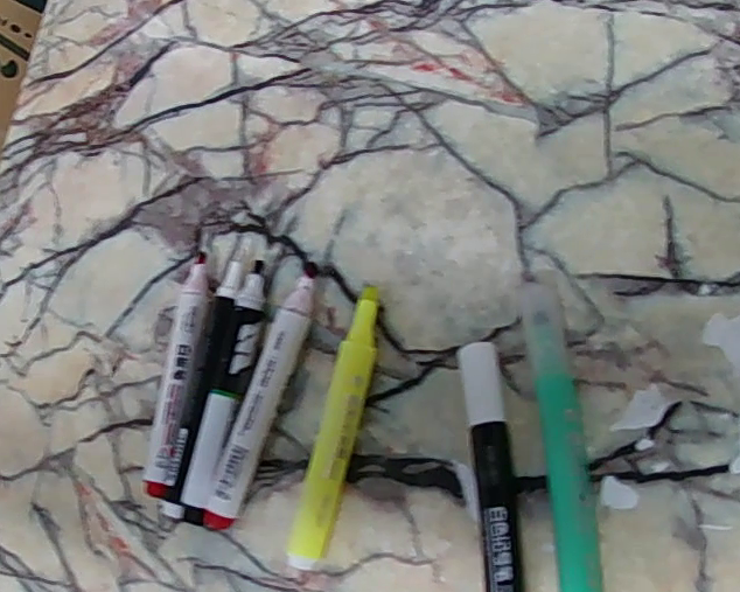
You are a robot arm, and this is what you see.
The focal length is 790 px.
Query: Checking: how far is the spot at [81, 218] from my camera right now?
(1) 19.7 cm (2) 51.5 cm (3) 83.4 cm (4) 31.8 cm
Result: 2
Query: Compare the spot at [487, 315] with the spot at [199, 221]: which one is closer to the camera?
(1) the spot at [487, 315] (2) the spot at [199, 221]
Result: 1
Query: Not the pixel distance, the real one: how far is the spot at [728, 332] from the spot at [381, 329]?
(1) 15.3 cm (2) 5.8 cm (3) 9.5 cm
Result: 1
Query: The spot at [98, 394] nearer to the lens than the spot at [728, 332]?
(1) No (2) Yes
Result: 1
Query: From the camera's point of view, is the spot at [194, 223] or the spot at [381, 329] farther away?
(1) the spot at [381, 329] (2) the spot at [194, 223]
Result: 2
